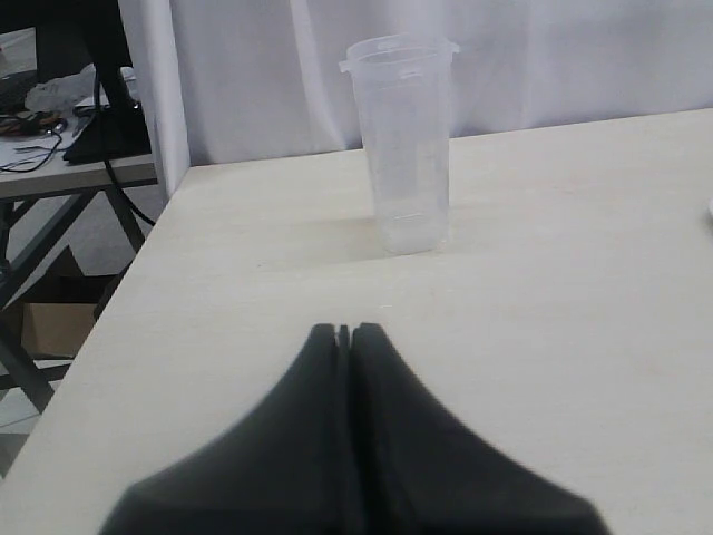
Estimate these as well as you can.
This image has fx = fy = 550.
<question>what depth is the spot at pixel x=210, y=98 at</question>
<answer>Around 64.5 centimetres</answer>
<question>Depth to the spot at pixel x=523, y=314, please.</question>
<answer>Around 39.8 centimetres</answer>
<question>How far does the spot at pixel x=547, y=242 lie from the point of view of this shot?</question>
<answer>Around 46.9 centimetres</answer>
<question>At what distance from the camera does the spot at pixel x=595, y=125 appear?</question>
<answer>Around 65.4 centimetres</answer>
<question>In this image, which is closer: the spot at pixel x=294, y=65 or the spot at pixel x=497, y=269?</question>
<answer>The spot at pixel x=497, y=269</answer>
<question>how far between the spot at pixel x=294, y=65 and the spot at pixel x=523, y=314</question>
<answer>Around 38.6 centimetres</answer>
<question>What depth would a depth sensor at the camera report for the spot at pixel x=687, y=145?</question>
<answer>Around 58.4 centimetres</answer>
